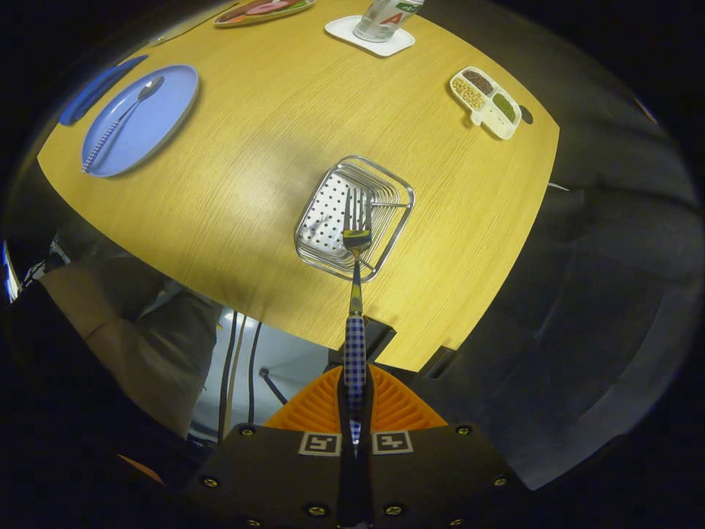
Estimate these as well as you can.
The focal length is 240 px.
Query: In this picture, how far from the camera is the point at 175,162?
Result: Its depth is about 20.2 cm.
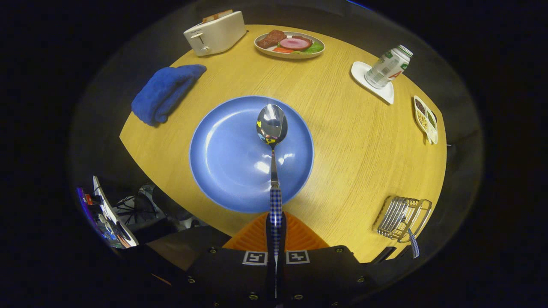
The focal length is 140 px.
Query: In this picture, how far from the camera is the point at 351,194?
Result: Its depth is about 21.2 cm.
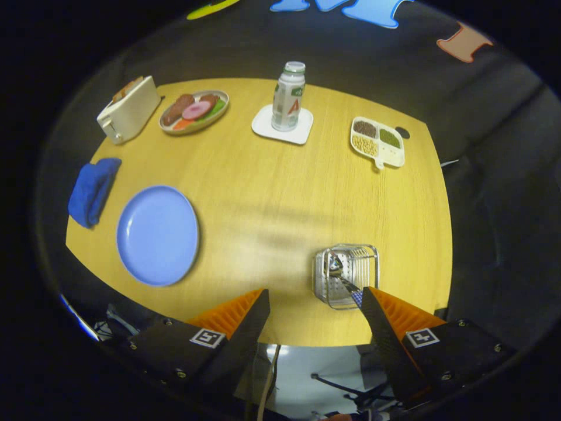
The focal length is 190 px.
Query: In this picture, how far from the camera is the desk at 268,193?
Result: Its depth is about 35.0 cm.
